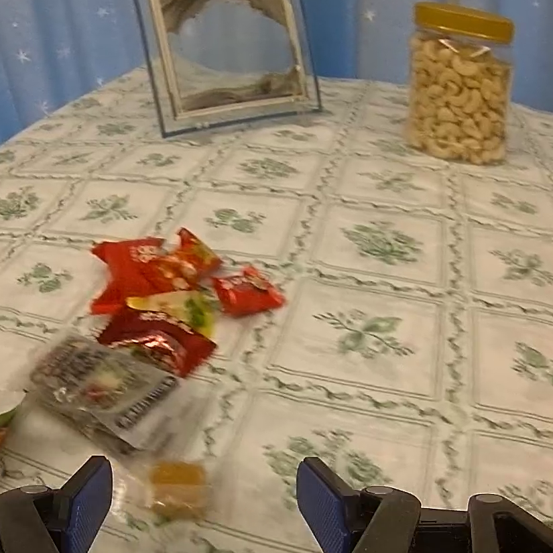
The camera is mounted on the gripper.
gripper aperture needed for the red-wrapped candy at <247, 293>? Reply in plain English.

Edge to edge, the red-wrapped candy at <247, 293> spans 3 centimetres.

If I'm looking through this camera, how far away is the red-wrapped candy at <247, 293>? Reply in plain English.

The red-wrapped candy at <247, 293> lies at roughly 26 centimetres from the camera.

